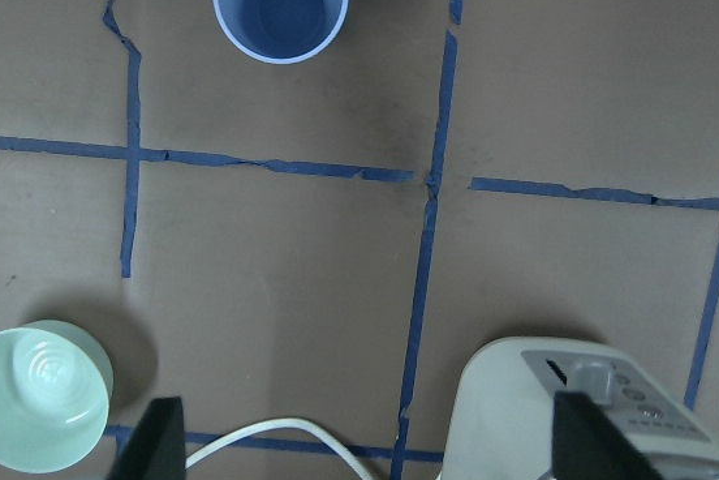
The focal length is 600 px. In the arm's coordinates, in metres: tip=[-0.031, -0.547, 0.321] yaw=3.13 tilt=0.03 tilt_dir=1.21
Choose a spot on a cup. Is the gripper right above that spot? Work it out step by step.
Cup: pixel (33, 389)
Going straight down, the gripper lands at: (340, 216)
Offset right in the image ≈ -0.258 m
Offset up in the image ≈ -0.145 m
Image right, in the arm's axes = (cos(yaw), sin(yaw)) = (cos(3.13), sin(3.13)) = (-1.000, 0.012)
Image up, in the arm's axes = (-sin(yaw), cos(yaw)) = (-0.012, -1.000)
Move = offset right · image right + offset up · image up = -0.258 · (-1.000, 0.012) + (-0.145) · (-0.012, -1.000) = (0.260, 0.142) m
Target = tip + move = (-0.031, -0.547) + (0.260, 0.142) = (0.229, -0.405) m
Length of the move = √(0.260² + 0.142²) = 0.296 m
Lined up (within 0.02 m)? 0.296 ≥ 0.02, so no
